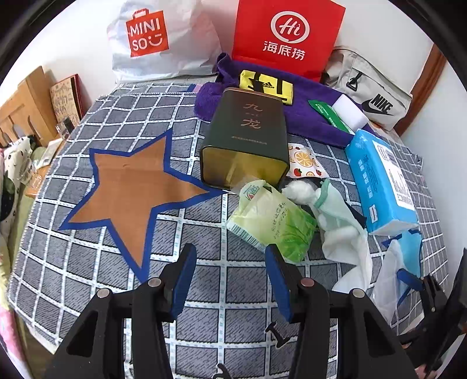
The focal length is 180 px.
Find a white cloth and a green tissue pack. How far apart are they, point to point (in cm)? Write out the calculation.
White cloth: at (341, 222), depth: about 14.2 cm
Green tissue pack: at (271, 224), depth: about 15.4 cm
Offset across the image: about 6.6 cm
Depth offset = 15.4 - 14.2 = 1.2 cm
Straight-line distance = sqrt(offset across the image^2 + depth offset^2) = sqrt(6.6^2 + 1.2^2) = 6.7 cm
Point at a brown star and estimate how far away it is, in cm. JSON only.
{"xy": [131, 187], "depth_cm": 18.1}
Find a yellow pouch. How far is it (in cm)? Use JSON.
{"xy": [265, 84], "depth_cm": 29.4}
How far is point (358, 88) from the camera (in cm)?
30.9
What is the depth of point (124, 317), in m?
0.062
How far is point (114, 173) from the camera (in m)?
0.185
